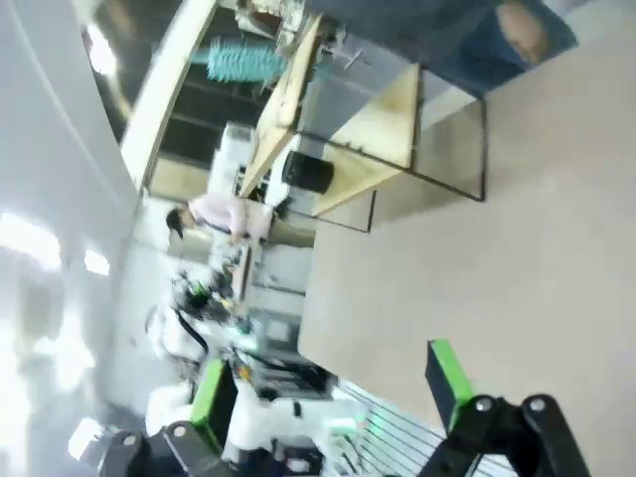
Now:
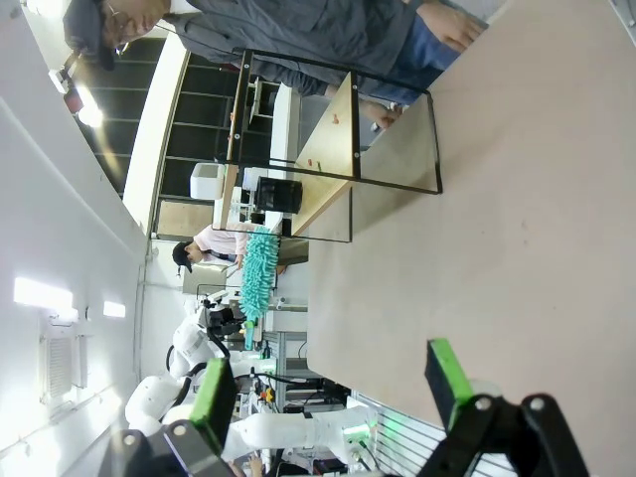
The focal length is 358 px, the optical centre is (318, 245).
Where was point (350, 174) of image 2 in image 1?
[403, 165]
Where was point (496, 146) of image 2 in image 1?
[552, 167]
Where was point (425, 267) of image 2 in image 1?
[455, 272]
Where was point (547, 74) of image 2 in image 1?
[615, 110]
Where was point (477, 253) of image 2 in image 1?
[516, 268]
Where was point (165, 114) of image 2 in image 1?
[178, 70]
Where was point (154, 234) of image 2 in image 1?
[147, 190]
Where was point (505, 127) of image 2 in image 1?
[564, 151]
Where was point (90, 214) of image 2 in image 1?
[87, 163]
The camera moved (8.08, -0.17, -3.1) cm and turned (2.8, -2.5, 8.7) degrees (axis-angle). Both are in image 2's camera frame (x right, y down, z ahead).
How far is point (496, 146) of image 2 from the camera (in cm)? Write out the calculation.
Match in image 1: (552, 167)
Lens distortion: too large to triangulate
Depth by eye ≈ 44.1 cm
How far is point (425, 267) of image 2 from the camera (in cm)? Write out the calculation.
Match in image 1: (455, 272)
Lens distortion: too large to triangulate
Depth by eye ≈ 60.0 cm
